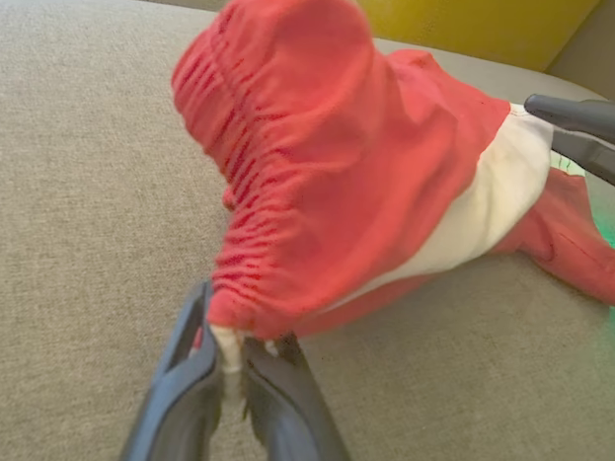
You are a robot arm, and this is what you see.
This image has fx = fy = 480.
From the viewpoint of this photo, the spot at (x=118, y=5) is 33 centimetres away.
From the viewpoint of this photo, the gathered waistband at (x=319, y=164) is 9 centimetres away.
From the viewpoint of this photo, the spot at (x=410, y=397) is 18 centimetres away.
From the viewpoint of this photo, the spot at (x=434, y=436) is 18 centimetres away.
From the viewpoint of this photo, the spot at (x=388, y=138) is 12 centimetres away.
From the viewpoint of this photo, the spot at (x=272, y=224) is 9 centimetres away.
